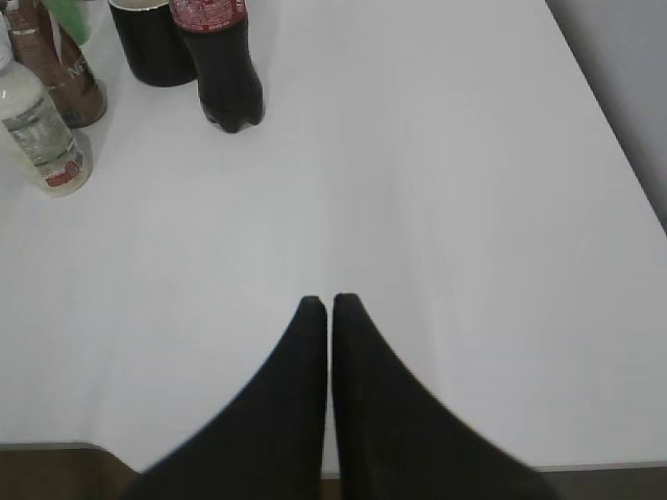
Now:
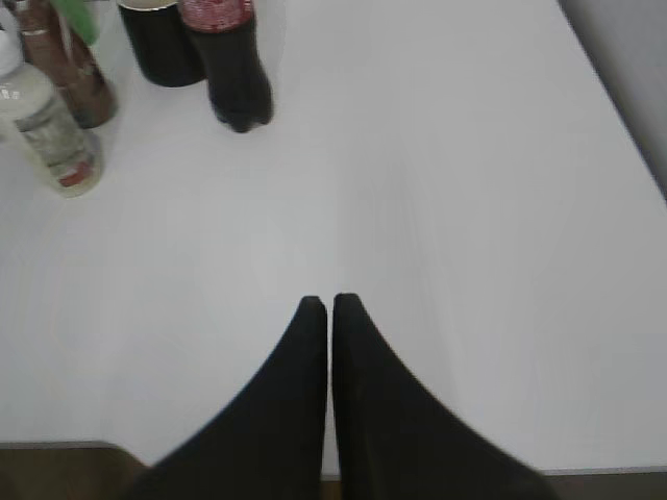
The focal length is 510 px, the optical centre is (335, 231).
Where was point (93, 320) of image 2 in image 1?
[81, 320]
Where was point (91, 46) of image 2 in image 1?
[81, 46]
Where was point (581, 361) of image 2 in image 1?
[567, 362]
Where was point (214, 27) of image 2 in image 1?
[205, 27]
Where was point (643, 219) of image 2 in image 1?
[629, 221]
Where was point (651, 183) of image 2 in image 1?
[638, 186]
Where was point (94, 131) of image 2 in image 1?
[83, 131]
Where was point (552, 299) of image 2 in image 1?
[540, 300]
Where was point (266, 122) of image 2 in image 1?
[256, 122]
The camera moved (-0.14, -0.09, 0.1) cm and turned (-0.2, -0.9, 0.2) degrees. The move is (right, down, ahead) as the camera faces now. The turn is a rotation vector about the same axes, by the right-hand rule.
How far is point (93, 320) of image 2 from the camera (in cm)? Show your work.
Match in image 1: (81, 320)
Lens distortion: small
Corrected for the turn = (81, 320) rotated by (0.2, 0.9, -0.2) degrees = (91, 318)
Parallax in x = 91 - 93 = -2 px, too small to triangulate
Depth ~ 39.6 cm
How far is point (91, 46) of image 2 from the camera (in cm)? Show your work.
Match in image 1: (81, 46)
Lens distortion: small
Corrected for the turn = (81, 46) rotated by (0.2, 0.9, -0.2) degrees = (90, 46)
Parallax in x = 90 - 91 = -1 px, too small to triangulate
Depth ~ 59.5 cm
